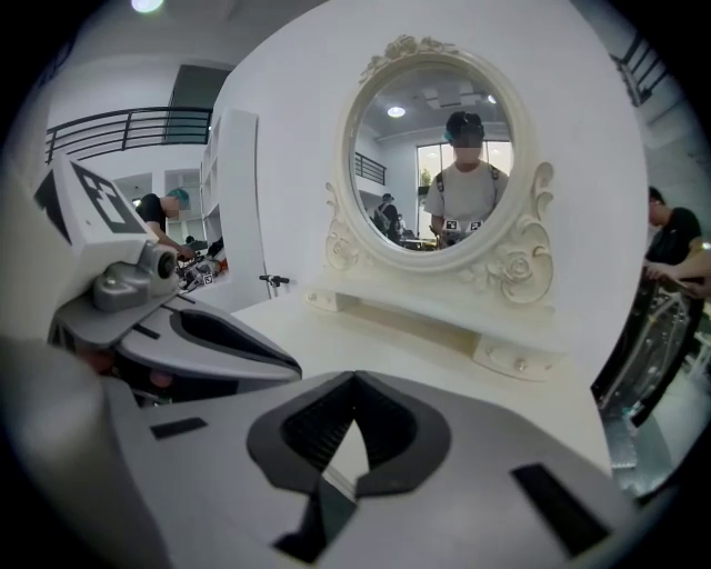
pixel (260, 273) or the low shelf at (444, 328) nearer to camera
The low shelf at (444, 328)

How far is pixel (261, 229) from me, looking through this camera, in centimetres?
102.0 cm

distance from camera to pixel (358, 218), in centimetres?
50.1 cm

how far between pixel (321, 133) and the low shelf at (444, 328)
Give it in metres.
0.804 m

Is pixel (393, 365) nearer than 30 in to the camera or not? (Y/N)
Y

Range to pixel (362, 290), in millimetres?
444 mm

